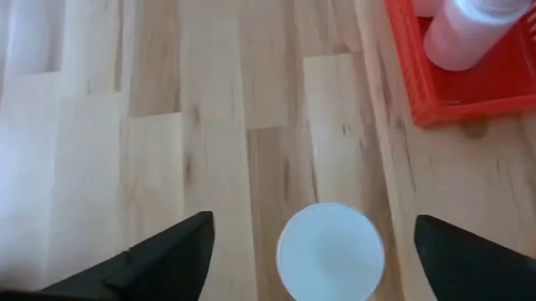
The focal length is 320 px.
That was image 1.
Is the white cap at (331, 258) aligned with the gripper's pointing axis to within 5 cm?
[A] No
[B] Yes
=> [B]
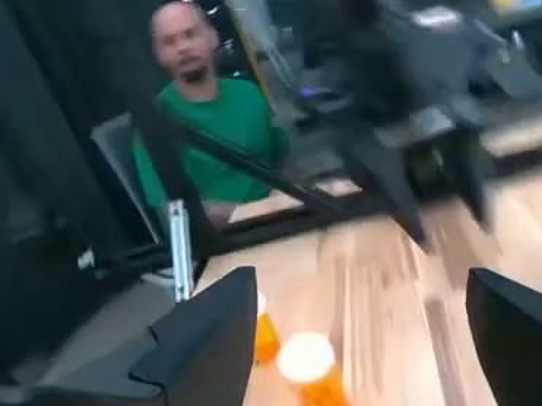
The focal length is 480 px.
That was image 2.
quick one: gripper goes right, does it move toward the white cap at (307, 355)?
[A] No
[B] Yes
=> [A]
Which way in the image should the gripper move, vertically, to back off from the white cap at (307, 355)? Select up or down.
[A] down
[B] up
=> [B]
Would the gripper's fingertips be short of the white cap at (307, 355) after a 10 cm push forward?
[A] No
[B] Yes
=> [B]
